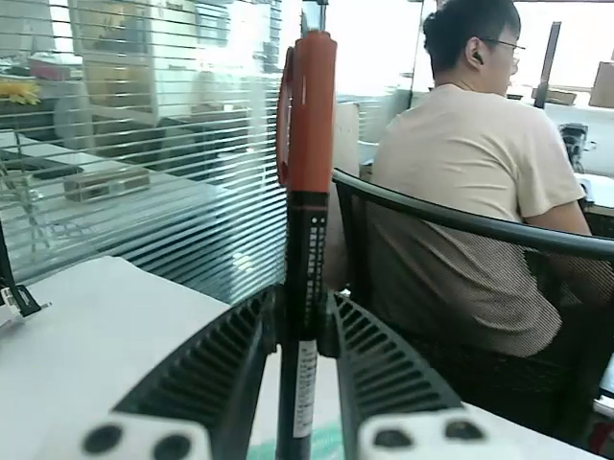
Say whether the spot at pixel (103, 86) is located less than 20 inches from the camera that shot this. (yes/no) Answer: no
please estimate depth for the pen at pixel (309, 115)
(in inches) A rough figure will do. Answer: Looks like 5 inches.
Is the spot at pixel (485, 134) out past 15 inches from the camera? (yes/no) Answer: yes
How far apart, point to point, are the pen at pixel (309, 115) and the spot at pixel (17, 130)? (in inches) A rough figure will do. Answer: Best guess: 28 inches.
